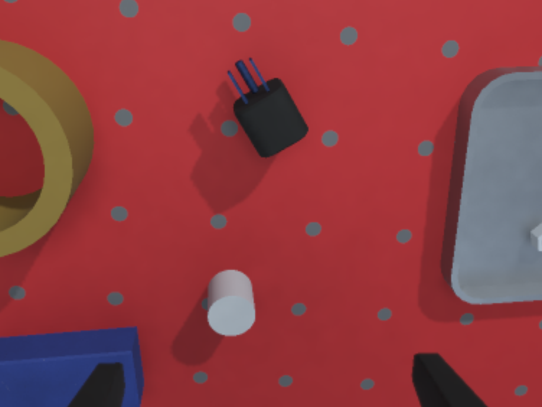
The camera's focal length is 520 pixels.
The range from the camera to the charger located at [267, 113] is 25.6 cm.
Along the camera's viewing axis, the spot at pixel [477, 59] is 29.0 cm out.
Between the spot at pixel [325, 16] and the block located at [56, 370], the one more in the foreground is the spot at pixel [325, 16].
